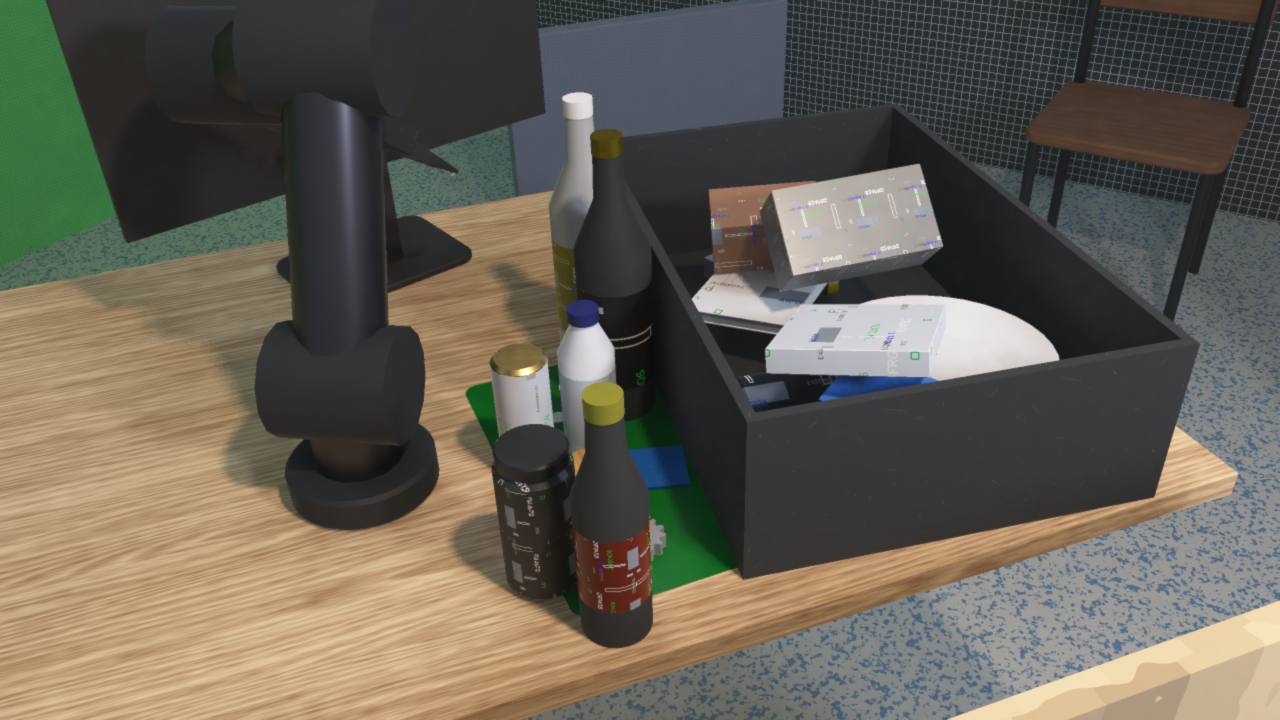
Distance, the jar at pixel (535, 509) to the box at pixel (850, 227) in m? Just the number. Answer: 0.47
Using depth, how far is the bottle at pixel (611, 527) from the surface at (701, 228) in m? Just the number. Answer: 0.69
Between the jar at pixel (535, 509) and the box at pixel (850, 227), which is further from where the shot was taken? Answer: box
